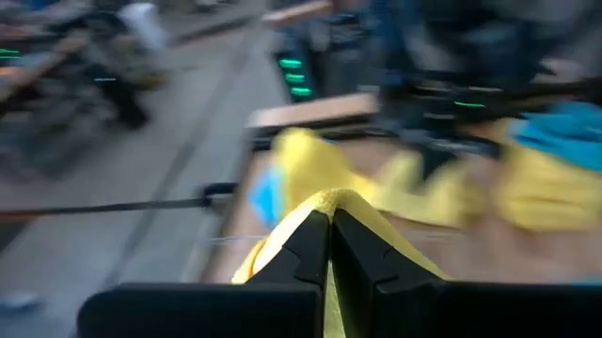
Input: How much distance lies between the point at x=243, y=250 and the point at x=126, y=224, point to point? (in mm)
Output: 1950
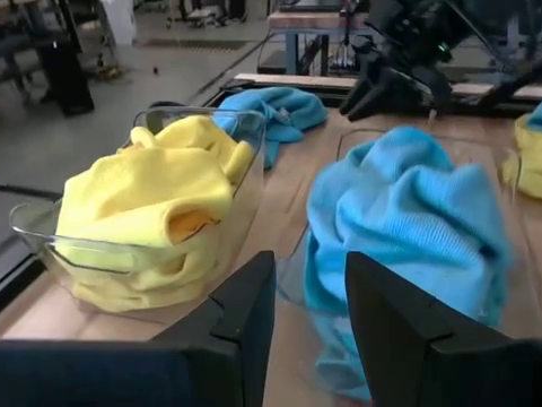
Input: How much distance lies between the point at x=278, y=378 and the point at x=298, y=382, point to point? (in mm)
Output: 16
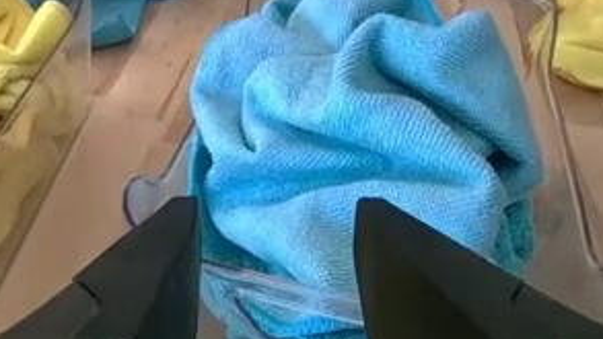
Input: How much distance lies between the point at x=328, y=50 and the point at x=542, y=222, point to point? (in mm)
Output: 173
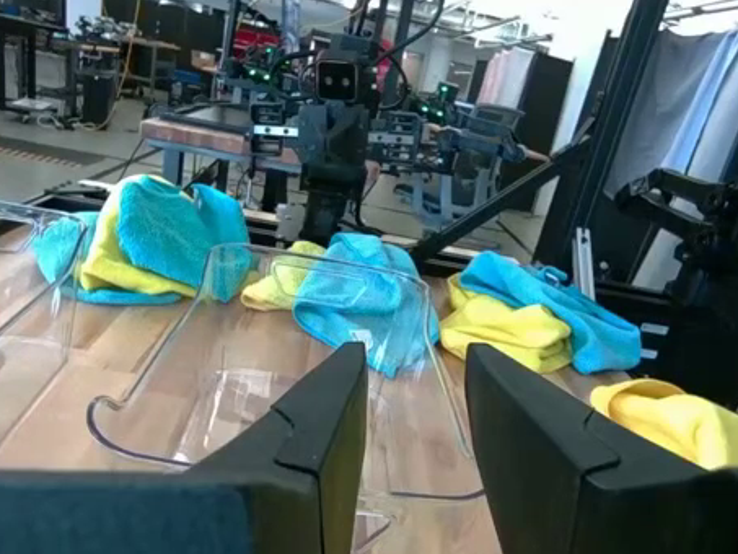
Input: How much distance lies between the point at x=93, y=12 and the point at x=342, y=271, point to point? (in mm)
Output: 4616
